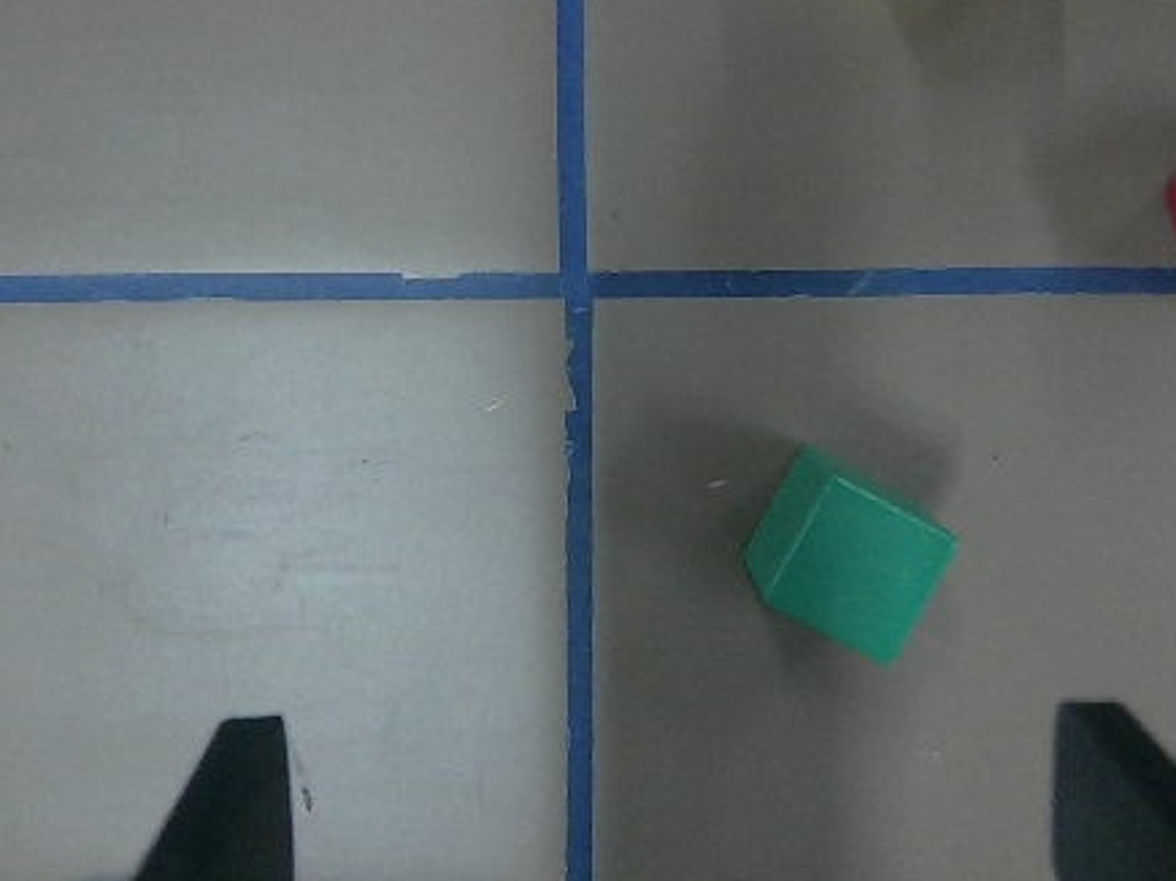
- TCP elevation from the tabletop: 29.8 cm
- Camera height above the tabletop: 45.1 cm
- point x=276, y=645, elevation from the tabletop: 0.0 cm
